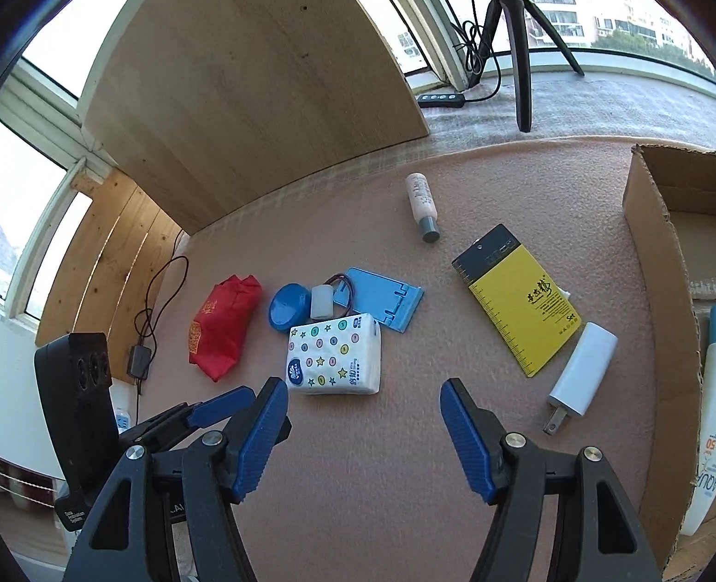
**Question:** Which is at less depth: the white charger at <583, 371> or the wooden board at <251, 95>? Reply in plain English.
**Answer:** The white charger, I think.

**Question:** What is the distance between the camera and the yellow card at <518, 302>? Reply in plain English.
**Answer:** 164 mm, roughly.

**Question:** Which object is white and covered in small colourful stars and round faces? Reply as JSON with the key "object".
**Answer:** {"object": "tissue pack"}

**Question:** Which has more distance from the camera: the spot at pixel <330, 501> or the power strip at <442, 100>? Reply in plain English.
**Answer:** That would be the power strip at <442, 100>.

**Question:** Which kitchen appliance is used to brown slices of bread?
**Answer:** A toaster

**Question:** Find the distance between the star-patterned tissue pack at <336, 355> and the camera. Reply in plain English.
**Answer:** Somewhere near 196 mm.

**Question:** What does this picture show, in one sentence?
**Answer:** Black gripper fingers with blue pads reach over a pinkish-beige surface where several small household items are scattered beside an open cardboard box.

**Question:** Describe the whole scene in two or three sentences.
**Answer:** A robot's black and blue grippers hover over a cloth-covered surface holding a handful of small objects in red, blue, white and yellow. An open cardboard box stands on the right, and a wooden board leans at the back. Bright windows behind look out towards buildings.

